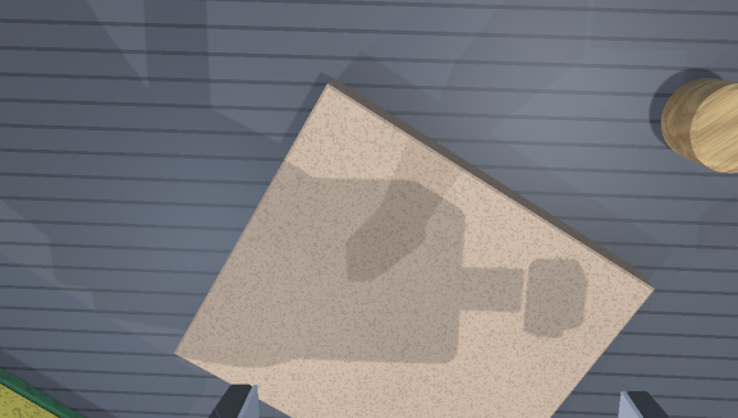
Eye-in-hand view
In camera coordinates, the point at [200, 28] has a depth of 21.6 centimeters.
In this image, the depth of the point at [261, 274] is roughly 21.4 centimeters.
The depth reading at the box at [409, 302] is 21.2 centimeters.
